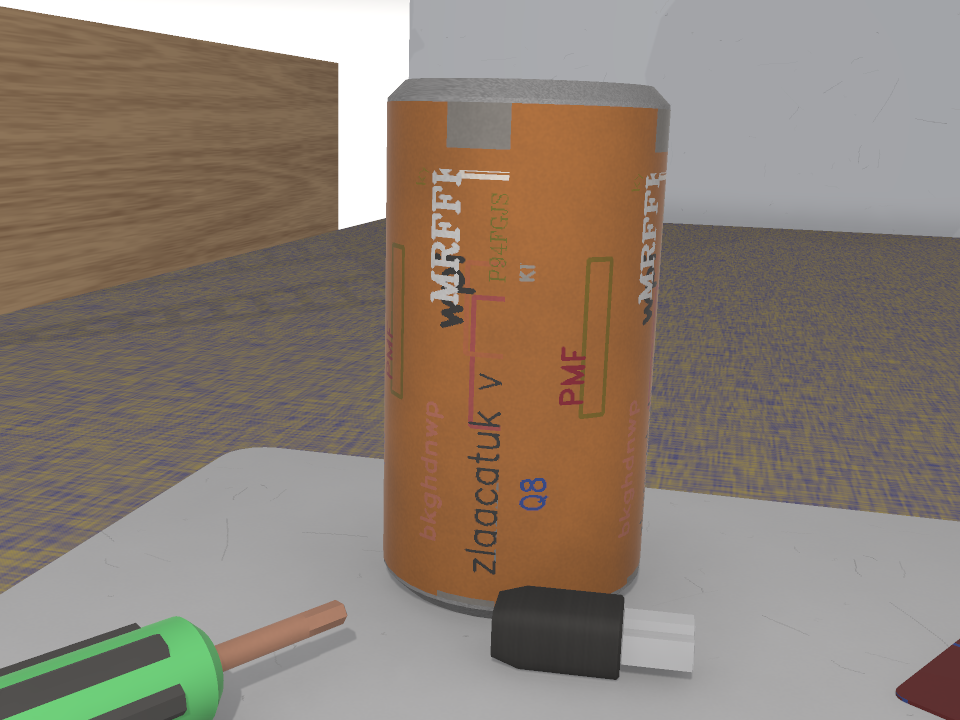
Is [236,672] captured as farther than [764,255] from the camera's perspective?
No

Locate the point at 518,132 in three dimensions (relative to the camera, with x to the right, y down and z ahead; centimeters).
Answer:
(0.8, -4.7, 21.4)

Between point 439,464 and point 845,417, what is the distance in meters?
0.25

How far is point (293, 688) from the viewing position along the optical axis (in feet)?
0.69

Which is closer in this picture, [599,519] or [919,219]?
[599,519]

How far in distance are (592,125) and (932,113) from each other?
1.10 meters

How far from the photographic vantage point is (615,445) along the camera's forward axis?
9.34 inches

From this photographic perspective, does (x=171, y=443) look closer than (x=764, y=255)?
Yes

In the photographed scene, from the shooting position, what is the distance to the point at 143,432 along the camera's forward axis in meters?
0.38

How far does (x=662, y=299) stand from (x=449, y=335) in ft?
1.63

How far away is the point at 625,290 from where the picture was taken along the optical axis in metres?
0.23

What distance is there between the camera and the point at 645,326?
23.9 centimetres

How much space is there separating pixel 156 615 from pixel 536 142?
137 millimetres

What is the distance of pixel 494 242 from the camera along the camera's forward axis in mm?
220

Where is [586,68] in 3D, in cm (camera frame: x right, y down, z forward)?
(12.9, -35.3, 125.8)

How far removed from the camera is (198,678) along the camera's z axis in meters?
0.18

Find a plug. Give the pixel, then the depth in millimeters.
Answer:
(586,633), 214 millimeters

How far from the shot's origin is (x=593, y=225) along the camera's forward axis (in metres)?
0.22
